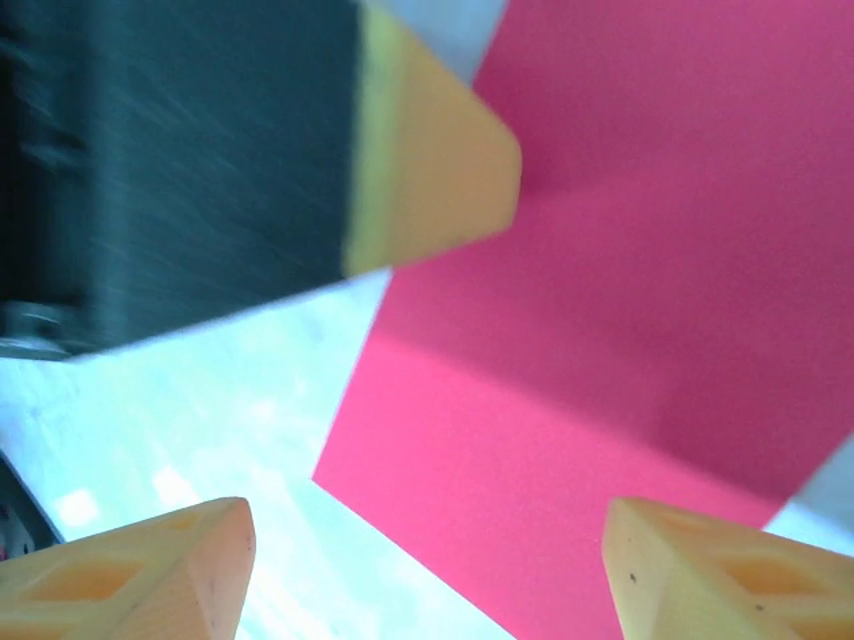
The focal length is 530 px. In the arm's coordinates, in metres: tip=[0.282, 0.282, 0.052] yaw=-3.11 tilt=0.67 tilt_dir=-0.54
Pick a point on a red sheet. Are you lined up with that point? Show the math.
Red sheet: at (647, 340)
Spot straight below the gripper: (530, 450)
Gap right in the picture ≈ 0.027 m
Gap up in the picture ≈ 0.030 m
Picture right, in the arm's axes = (cos(yaw), sin(yaw)) = (cos(-3.11), sin(-3.11)) = (-1.000, -0.032)
Picture up, in the arm's axes = (-sin(yaw), cos(yaw)) = (0.032, -1.000)
Move = gap right * picture right + gap up * picture up = 0.027 * (-1.000, -0.032) + 0.030 * (0.032, -1.000) = (-0.026, -0.031) m
Goal = tip + move = (0.282, 0.282) + (-0.026, -0.031) = (0.256, 0.251) m
Distance to move = sqrt((-0.026)^2 + (-0.031)^2) = 0.040 m
Lined up (within 0.02 m)? 0.040 >= 0.02, so no
